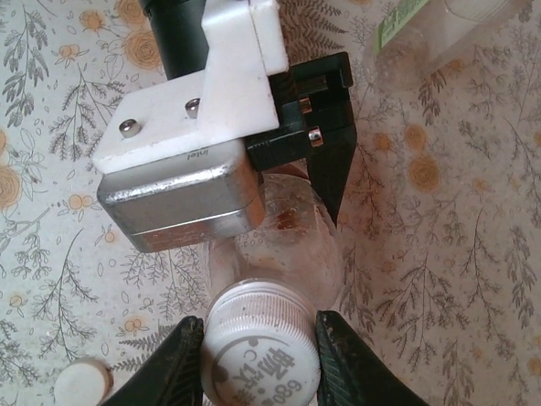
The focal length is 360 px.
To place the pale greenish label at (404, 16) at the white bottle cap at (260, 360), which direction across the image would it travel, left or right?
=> left
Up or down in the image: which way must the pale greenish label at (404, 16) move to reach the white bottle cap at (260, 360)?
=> down
